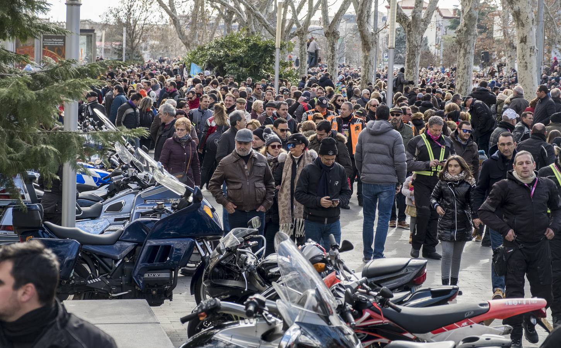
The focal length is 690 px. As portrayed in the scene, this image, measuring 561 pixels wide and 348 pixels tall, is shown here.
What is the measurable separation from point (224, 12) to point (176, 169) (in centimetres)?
4390

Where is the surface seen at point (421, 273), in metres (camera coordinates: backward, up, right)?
(-5.44, -0.78, 1.11)

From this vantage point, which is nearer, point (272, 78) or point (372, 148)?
point (372, 148)

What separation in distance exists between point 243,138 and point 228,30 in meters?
42.2

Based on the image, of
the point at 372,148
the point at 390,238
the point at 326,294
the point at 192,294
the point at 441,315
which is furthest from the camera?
the point at 390,238

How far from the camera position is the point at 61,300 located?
605 centimetres

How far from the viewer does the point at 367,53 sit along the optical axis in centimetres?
2811

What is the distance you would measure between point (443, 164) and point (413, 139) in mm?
689

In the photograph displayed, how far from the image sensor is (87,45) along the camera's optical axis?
96.3 feet

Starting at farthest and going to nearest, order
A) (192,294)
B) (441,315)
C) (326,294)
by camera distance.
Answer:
(192,294)
(441,315)
(326,294)

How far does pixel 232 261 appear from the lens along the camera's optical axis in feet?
19.4

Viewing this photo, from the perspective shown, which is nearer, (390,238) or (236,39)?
(390,238)

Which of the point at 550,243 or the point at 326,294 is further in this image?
the point at 550,243

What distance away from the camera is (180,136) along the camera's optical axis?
9695 millimetres

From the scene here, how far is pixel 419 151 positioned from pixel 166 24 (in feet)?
204

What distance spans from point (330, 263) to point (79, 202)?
4.26 meters

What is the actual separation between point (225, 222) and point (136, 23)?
52630 mm

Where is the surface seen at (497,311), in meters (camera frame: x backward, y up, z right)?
(-4.61, -0.92, 1.45)

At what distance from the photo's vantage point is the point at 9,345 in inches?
104

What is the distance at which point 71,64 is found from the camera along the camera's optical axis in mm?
5117

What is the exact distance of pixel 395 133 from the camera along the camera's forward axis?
8.70m

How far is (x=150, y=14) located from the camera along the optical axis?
59.0 m

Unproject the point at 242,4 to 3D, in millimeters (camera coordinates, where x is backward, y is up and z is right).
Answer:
(-35500, 8710, -1927)
